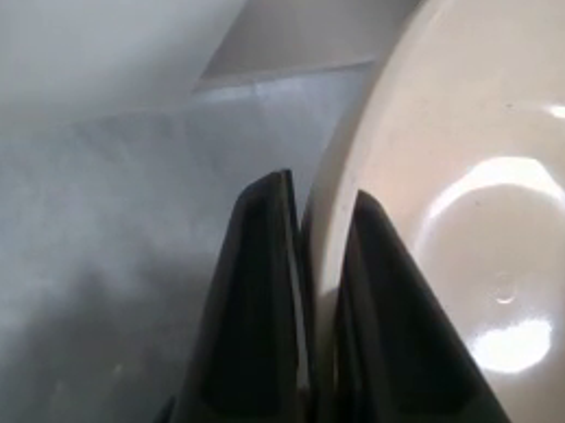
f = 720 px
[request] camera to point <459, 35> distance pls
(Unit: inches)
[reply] about 5.2 in
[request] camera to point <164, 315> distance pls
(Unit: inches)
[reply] about 31.8 in
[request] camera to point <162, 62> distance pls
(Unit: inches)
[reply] about 23.3 in
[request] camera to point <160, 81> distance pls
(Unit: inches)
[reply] about 25.4 in
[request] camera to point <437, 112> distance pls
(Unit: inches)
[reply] about 5.8 in
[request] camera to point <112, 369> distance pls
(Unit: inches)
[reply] about 30.7 in
